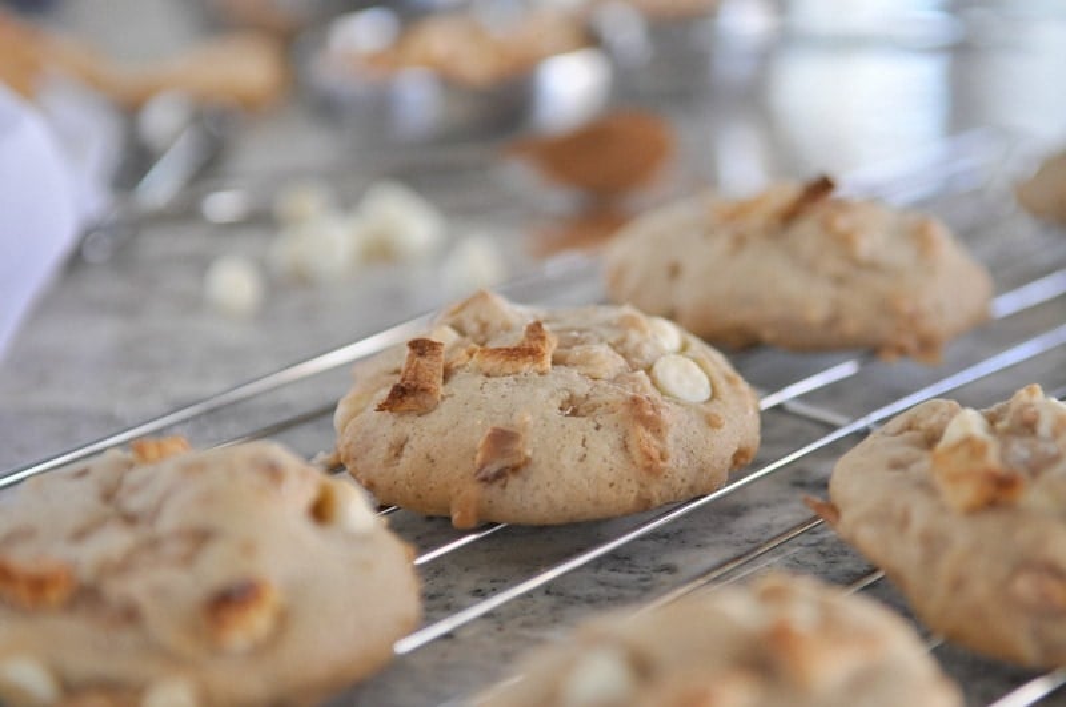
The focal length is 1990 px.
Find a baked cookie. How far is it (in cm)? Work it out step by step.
Position in the image: (546, 416)
Edge pixels: (335, 420), (754, 408)
Size in pixels = √((754 − 335)² + (420 − 408)²) = 419 px
True size ≈ 5.9 cm
Depth = focal length × true size ÷ size in pixels = 1990 × 5.9 ÷ 419 = 28.0 cm
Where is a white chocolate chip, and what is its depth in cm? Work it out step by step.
Position in the image: (473, 265)
Edge pixels: (443, 284), (499, 250)
Size in pixels = √((499 − 443)² + (284 − 250)²) = 66 px
True size ≈ 1.3 cm
Depth = focal length × true size ÷ size in pixels = 1990 × 1.3 ÷ 66 = 39.2 cm
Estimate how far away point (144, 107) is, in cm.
49.4
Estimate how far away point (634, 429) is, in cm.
27.6
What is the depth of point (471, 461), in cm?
27.5
